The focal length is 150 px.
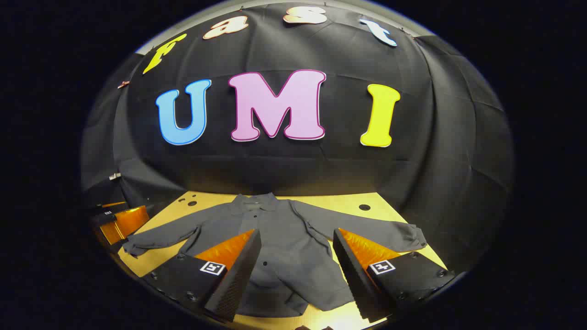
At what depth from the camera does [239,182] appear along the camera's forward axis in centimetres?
63.2

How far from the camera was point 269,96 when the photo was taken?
1.568ft

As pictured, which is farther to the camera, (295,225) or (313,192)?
(313,192)

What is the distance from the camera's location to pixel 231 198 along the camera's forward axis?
25.89 inches

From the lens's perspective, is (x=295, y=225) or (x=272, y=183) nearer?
(x=295, y=225)

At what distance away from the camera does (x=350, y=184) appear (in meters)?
0.67

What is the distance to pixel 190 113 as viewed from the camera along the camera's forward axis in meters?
0.46

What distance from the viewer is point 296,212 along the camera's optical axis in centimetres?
54.4

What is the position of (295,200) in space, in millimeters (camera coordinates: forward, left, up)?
(666, -3, -164)

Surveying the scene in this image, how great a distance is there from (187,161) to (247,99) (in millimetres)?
424

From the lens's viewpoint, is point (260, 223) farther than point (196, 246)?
Yes

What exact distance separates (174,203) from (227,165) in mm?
415

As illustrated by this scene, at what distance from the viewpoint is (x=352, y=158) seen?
60.3 cm

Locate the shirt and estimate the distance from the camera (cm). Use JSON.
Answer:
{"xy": [284, 215], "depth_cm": 53.0}

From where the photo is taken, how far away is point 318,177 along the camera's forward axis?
2.109 ft

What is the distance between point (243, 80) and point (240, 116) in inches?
6.59

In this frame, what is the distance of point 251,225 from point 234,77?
0.63 metres

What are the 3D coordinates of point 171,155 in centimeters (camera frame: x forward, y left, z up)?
(53.0, 60.6, 7.4)
